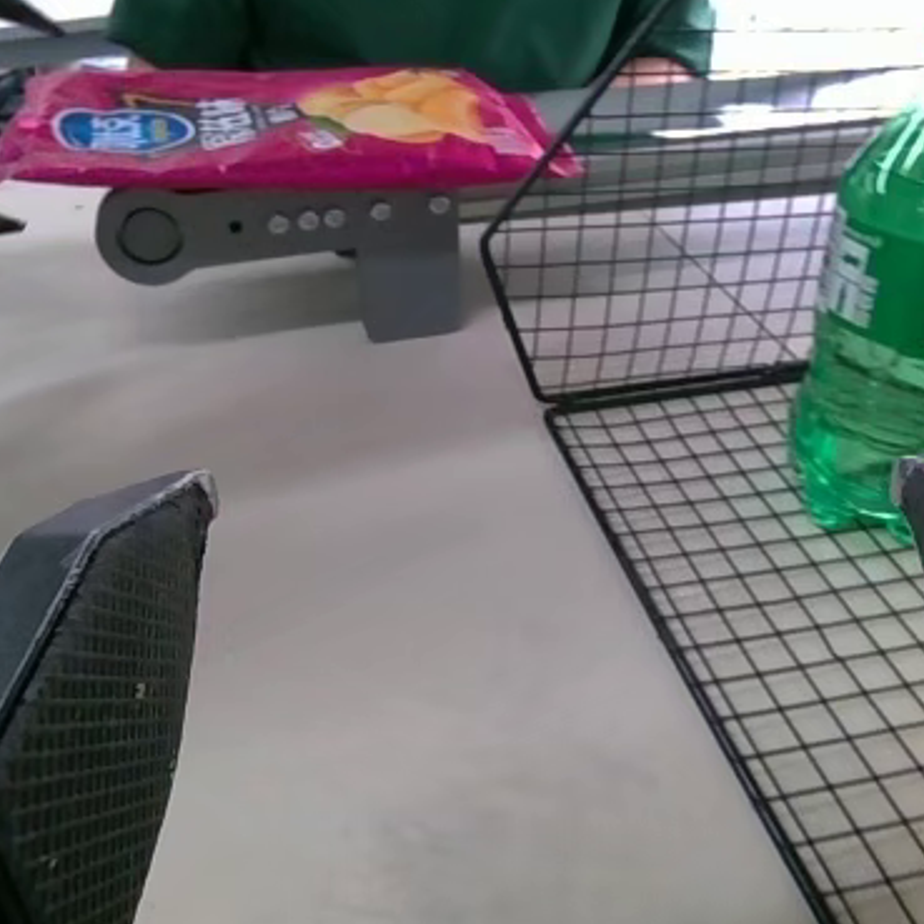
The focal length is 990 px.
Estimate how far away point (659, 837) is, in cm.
23.0
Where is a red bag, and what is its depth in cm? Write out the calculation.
Position in the image: (189, 131)
Endpoints: (5, 131), (544, 127)
Size in the image = √((544 - 5)² + (131 - 127)²) = 539 px
Real size ≈ 22.8 cm
Depth = focal length · real size / size in the image = 990 · 22.8 / 539 = 41.9 cm
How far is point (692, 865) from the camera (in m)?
0.223
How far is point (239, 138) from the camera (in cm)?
40.2
